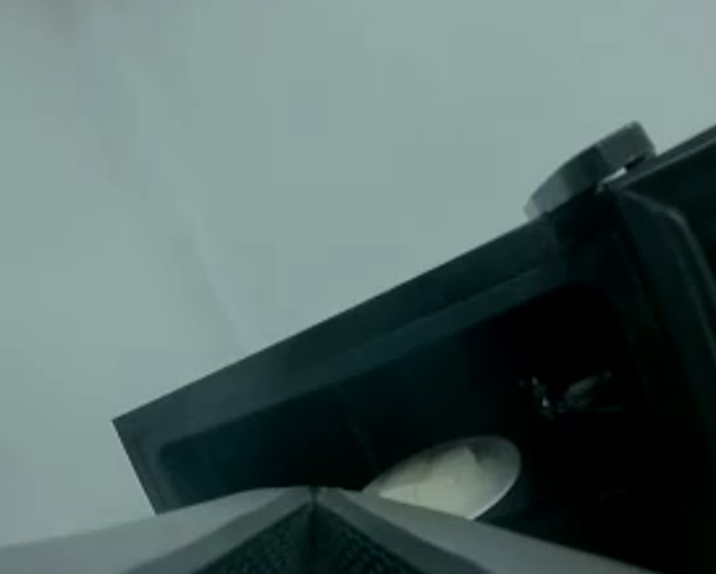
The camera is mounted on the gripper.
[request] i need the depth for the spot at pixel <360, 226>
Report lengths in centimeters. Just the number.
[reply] 66.3
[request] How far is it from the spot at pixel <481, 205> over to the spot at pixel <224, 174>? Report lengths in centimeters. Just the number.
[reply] 48.2
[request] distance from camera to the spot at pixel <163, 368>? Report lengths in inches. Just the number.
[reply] 27.0
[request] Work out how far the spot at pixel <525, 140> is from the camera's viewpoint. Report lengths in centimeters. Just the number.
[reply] 57.6
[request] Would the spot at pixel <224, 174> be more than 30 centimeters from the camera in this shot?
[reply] Yes
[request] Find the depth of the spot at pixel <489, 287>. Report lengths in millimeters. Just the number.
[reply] 181
